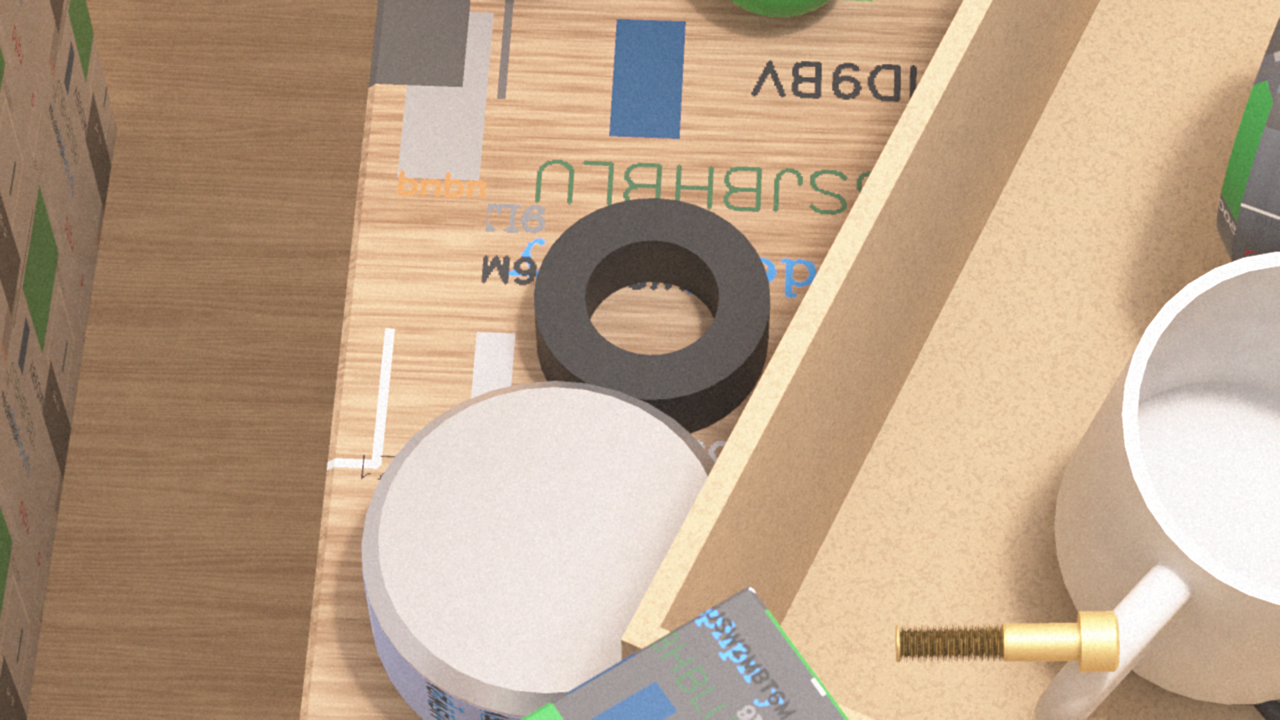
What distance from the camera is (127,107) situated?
1930 millimetres

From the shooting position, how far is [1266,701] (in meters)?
0.779

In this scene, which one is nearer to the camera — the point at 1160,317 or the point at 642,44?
the point at 1160,317

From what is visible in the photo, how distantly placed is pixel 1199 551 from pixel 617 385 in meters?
0.160

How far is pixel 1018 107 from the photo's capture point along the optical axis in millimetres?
829

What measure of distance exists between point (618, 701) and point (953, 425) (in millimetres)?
286

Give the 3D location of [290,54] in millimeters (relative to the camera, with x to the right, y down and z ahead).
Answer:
(-197, -172, 1948)

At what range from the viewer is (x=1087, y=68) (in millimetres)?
875

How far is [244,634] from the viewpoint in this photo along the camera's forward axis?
176.3 centimetres

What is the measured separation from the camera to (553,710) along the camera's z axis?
54.8cm

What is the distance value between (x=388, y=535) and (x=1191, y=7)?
0.261 m

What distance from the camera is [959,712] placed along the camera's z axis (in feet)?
2.571

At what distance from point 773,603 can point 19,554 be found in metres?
0.991

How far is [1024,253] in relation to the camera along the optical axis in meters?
0.846

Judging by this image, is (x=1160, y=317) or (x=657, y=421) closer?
(x=1160, y=317)

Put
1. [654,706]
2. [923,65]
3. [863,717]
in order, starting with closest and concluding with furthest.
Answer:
[654,706], [863,717], [923,65]

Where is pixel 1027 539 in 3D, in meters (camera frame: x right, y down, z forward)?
(0.090, 0.042, 0.806)
